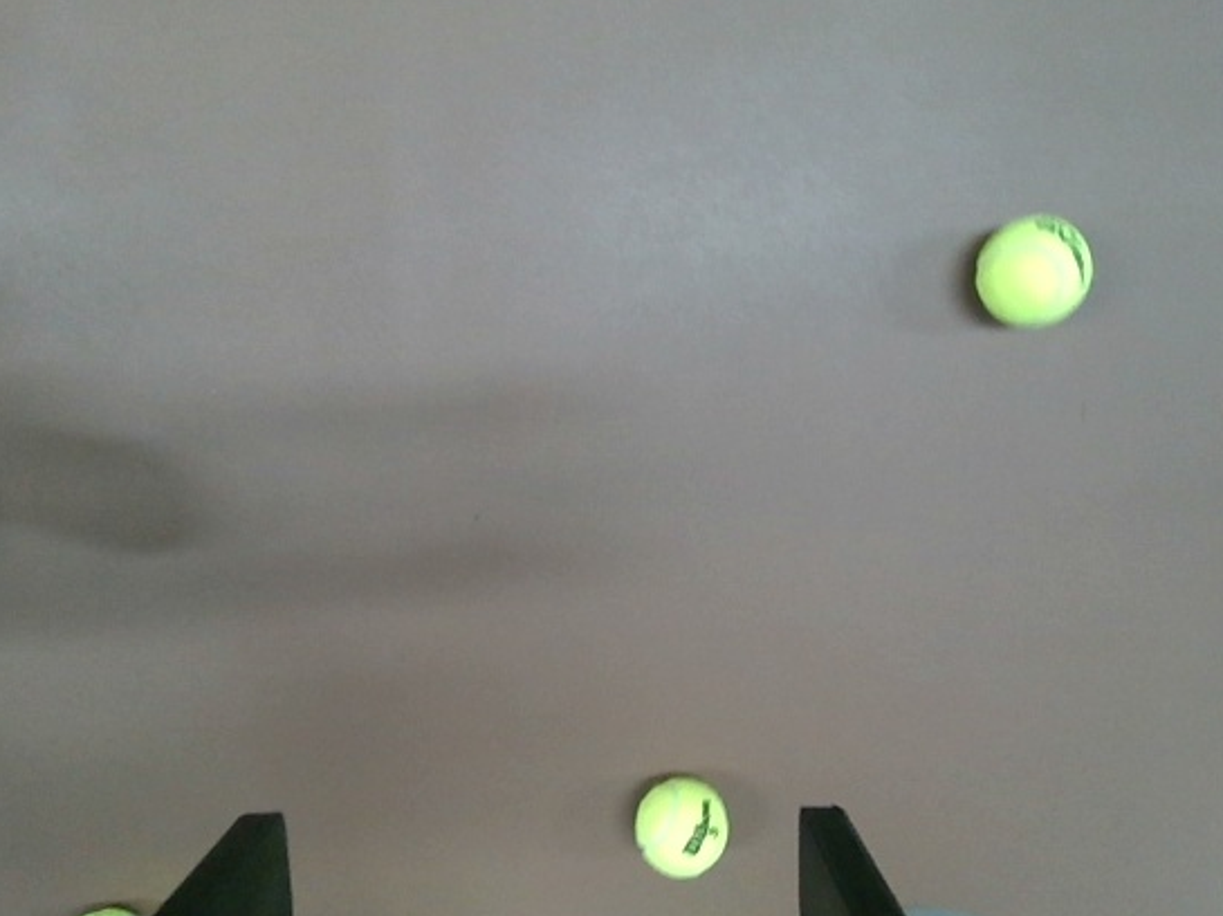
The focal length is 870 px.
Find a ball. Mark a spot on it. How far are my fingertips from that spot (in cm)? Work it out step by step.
Where the fingertips would meet: at (544, 822), depth ≈ 16.4 cm
Ball: at (1033, 266), depth ≈ 52.8 cm
Forward = object depth - fingertip depth = 52.8 - 16.4 = 36.4 cm
Right of the fingertips ≈ 27.5 cm
Down from the fingertips ≈ -20.7 cm
Distance = sqrt(forward^2 + right^2 + down^2) = sqrt(36.4^2 + 27.5^2 + (-20.7)^2) = 50.1 cm
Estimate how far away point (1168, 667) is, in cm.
65.5
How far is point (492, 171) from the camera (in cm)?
56.1
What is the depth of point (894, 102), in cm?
55.3
